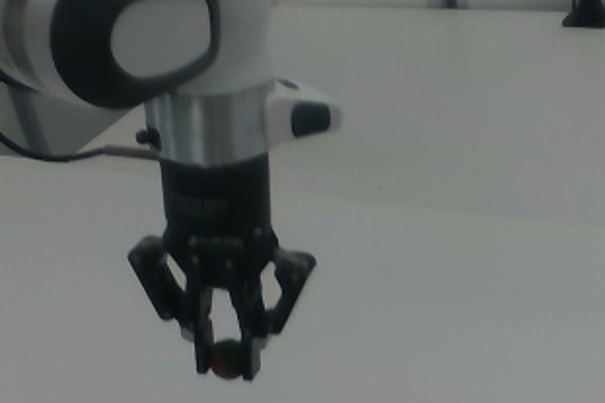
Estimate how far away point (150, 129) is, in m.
0.775
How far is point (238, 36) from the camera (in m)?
0.739
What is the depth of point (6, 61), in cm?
69.7
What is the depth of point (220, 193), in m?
0.782
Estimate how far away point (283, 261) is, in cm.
82.6
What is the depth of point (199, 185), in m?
0.780
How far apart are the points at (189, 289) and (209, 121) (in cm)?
14.2
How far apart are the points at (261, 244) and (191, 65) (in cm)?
15.7
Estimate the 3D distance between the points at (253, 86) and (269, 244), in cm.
11.8
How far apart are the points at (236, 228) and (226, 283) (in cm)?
5.2
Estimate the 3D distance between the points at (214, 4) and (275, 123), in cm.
10.0
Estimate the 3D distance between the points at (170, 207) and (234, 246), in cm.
5.4
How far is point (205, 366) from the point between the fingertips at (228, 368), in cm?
1.8
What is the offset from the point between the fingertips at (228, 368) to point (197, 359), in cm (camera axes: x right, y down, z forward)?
-2.2, -0.8, -1.0
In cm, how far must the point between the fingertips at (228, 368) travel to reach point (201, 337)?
3.6
